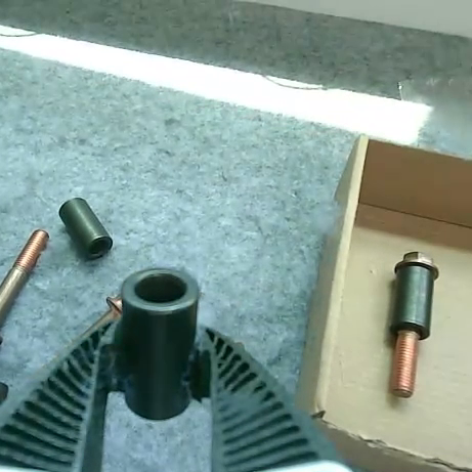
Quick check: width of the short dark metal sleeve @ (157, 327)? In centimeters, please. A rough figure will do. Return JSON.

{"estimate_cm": 2}

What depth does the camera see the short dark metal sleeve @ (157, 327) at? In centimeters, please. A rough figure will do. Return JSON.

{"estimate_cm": 11}

